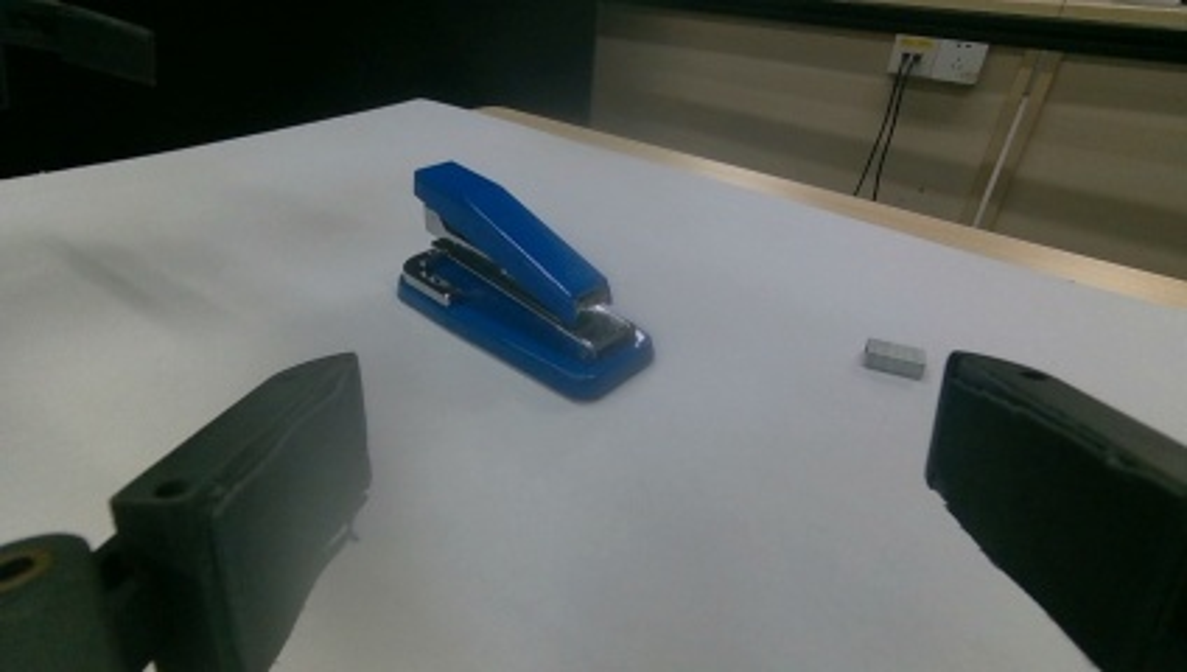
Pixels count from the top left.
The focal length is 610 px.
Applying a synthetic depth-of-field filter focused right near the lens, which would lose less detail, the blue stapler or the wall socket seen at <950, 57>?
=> the blue stapler
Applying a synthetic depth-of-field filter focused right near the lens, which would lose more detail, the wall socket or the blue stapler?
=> the wall socket
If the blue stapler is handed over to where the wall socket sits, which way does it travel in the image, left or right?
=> right
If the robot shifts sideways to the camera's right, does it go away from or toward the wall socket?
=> toward
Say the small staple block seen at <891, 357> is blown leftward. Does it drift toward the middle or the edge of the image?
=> the middle
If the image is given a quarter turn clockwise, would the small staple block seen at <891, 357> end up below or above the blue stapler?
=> below
